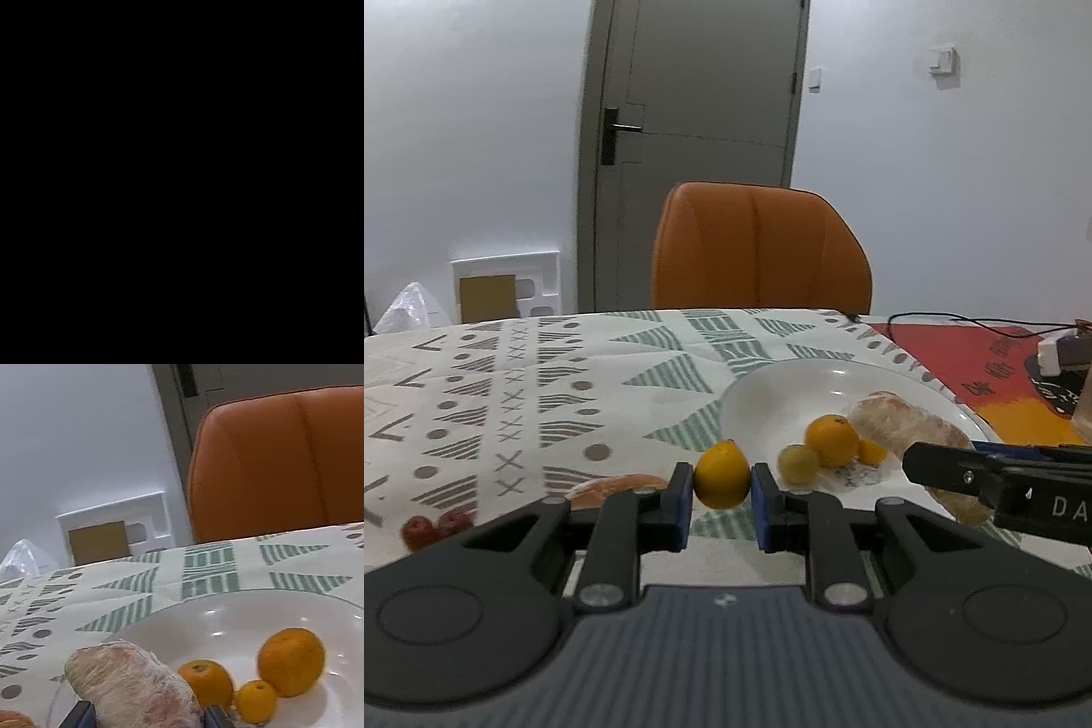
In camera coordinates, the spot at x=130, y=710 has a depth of 124 mm.
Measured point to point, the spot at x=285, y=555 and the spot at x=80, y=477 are 1445 mm apart.
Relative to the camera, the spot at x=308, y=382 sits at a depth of 1558 mm.
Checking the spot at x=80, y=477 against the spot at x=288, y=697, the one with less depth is the spot at x=288, y=697.
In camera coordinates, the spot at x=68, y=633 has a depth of 399 mm.
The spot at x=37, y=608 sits 468 mm from the camera.
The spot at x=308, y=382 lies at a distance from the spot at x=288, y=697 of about 1547 mm.
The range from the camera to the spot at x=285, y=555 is 460 mm.
